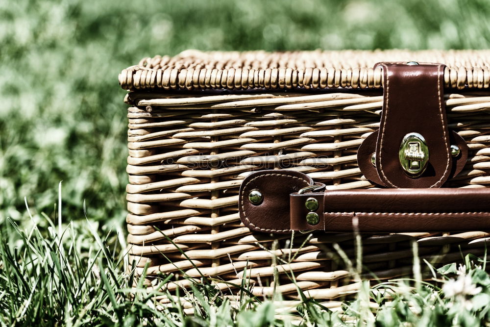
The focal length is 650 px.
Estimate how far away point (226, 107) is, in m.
0.43
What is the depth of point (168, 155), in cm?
44.4
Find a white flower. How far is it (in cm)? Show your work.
Location: (460, 287)
Edge pixels: (442, 288), (480, 287)
Size in the image = sqrt((480 - 442)^2 + (288 - 287)^2) = 38 px
True size: about 2.3 cm
Distance from the camera = focal length * true size / size in the image = 650 * 2.3 / 38 = 39.3 cm
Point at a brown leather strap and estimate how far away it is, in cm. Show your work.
Location: (406, 119)
Edge pixels: (407, 187), (417, 64)
Size in the image = sqrt((417 - 407)^2 + (187 - 64)^2) = 123 px
True size: about 8.1 cm
Distance from the camera = focal length * true size / size in the image = 650 * 8.1 / 123 = 42.8 cm
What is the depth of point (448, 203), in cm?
41.8
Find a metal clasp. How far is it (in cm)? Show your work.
Location: (413, 154)
Edge pixels: (413, 132), (414, 177)
Size in the image = sqrt((414 - 413)^2 + (177 - 132)^2) = 45 px
True size: about 2.9 cm
Distance from the camera = focal length * true size / size in the image = 650 * 2.9 / 45 = 41.9 cm
